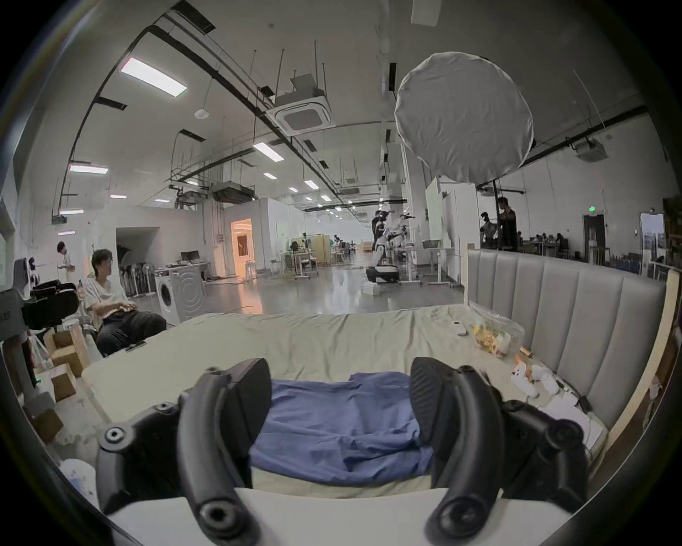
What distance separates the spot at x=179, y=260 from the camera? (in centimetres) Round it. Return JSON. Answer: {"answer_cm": 572}
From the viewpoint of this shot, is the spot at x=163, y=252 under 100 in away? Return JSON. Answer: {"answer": false}
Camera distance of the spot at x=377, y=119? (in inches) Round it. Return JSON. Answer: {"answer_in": 209}
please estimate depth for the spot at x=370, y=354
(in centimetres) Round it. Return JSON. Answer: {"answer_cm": 74}
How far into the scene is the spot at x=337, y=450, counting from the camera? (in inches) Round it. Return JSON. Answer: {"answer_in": 13}
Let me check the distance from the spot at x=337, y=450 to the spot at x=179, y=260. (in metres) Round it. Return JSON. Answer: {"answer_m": 7.95}
